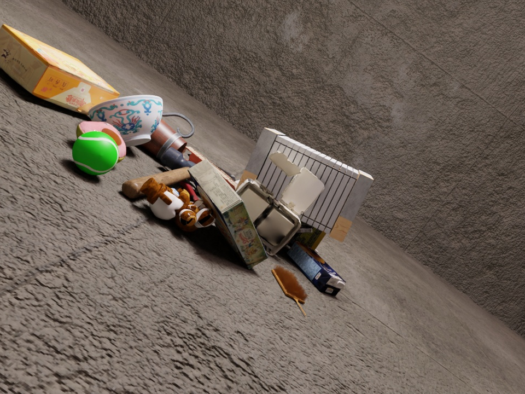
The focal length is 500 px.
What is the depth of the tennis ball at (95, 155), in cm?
74.2
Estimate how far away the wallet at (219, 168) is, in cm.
125.3
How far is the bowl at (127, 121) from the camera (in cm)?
99.0
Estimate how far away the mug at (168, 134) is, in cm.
111.1
